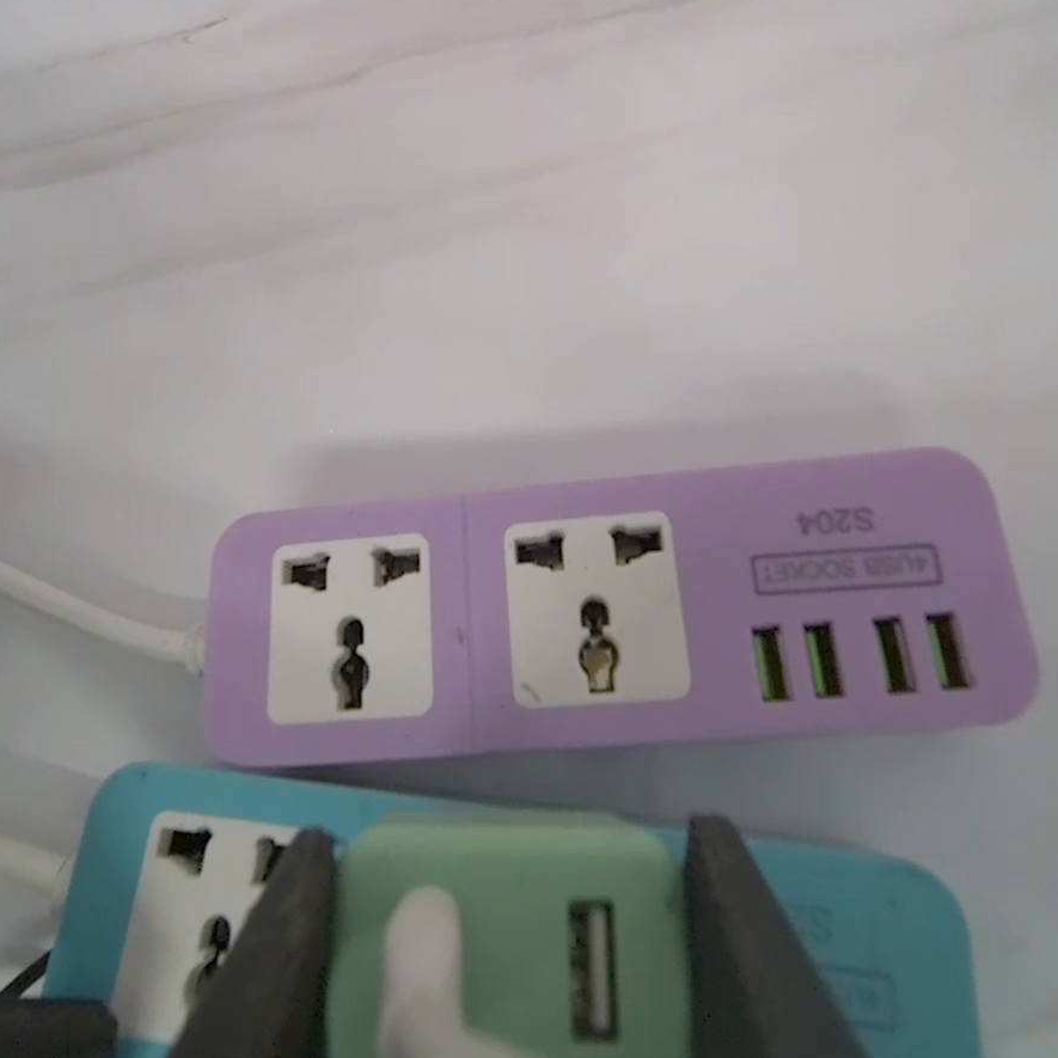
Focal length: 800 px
[request] If I tell someone to run a cable straight from the camera to one object, which needs less cable, the mint-green USB charger or the blue power strip at pixel <873, 912>?
[reply] the mint-green USB charger
[request] If crop_x is updated from the purple power strip at pixel <793, 598>'s center x to the mint-green USB charger's center x, does the crop move toward the right or left?
[reply] left
[request] Which of the mint-green USB charger or the purple power strip at pixel <793, 598> has the larger y coordinate if y increases upward in the image?
[reply] the purple power strip
[request] If the mint-green USB charger should be pushed toward the blue power strip at pixel <873, 912>, do the fingers go on its left or right side in the camera image?
[reply] left
[request] Turn the image upside down: which of the purple power strip at pixel <793, 598> or the blue power strip at pixel <873, 912> would now appear higher?
[reply] the blue power strip
[request] If a marble started at the blue power strip at pixel <873, 912> and rolled straight toward the right edge of the photo, would it cross the photo's centre line?
[reply] no
